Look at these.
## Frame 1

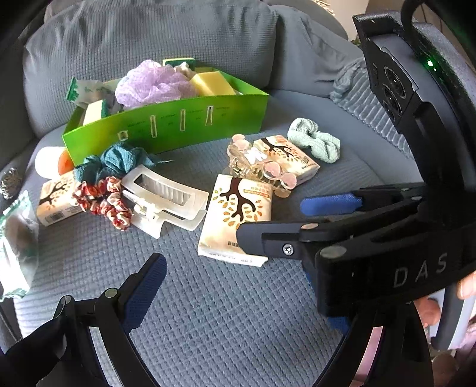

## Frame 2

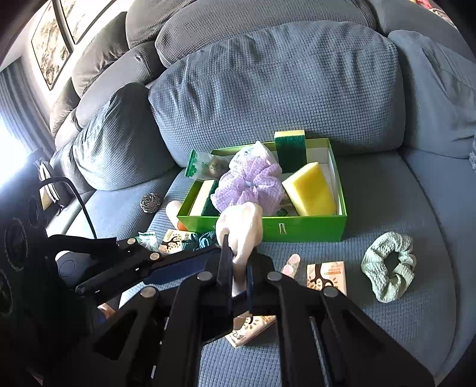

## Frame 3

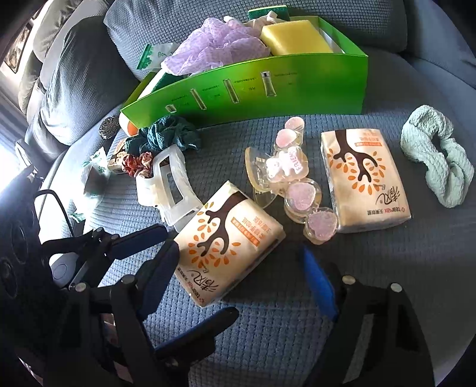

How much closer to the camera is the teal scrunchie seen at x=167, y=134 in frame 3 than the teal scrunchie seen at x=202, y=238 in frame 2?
5.2 inches
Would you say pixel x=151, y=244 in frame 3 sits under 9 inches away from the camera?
yes
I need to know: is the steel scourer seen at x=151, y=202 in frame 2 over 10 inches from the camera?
yes
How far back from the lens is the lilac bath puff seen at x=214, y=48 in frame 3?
5.4 inches
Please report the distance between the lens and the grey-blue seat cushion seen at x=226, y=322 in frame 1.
4.6 inches
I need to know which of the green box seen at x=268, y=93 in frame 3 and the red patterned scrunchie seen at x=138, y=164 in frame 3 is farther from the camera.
the red patterned scrunchie
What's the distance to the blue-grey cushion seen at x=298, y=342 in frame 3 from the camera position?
3.5 inches
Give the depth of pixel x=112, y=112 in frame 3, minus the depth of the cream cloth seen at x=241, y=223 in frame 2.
10.8 inches
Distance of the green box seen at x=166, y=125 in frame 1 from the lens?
7.5 inches
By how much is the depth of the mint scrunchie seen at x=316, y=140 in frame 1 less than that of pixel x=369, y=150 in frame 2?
3.8 inches
